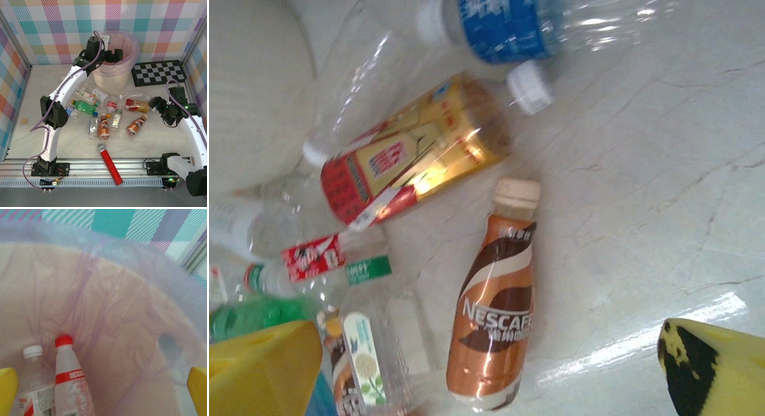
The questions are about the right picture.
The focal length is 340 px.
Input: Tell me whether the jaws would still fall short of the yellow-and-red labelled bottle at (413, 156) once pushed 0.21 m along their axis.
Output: no
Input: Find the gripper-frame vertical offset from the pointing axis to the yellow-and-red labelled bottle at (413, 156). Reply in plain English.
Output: A correction of 0.005 m up.
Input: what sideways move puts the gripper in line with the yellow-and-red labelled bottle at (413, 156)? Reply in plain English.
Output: Something like 0.047 m to the left.
